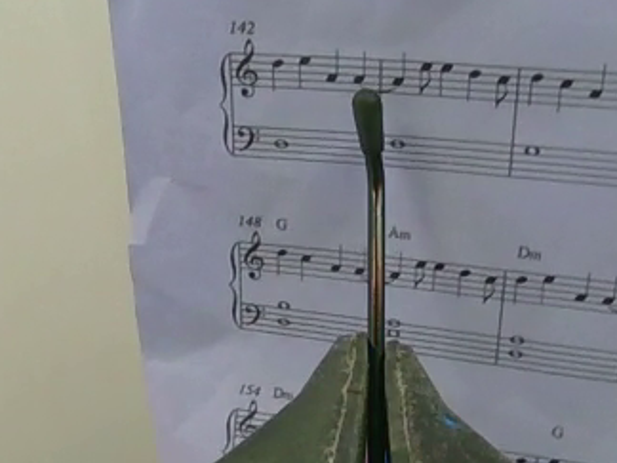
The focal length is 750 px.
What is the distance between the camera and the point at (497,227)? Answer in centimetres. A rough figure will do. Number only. 17
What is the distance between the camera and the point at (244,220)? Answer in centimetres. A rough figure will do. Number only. 20
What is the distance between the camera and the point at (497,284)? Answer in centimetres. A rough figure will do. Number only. 18
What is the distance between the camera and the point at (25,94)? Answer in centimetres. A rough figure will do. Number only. 62
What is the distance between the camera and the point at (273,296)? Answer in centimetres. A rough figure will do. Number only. 20
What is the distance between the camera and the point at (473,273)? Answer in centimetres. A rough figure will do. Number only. 18
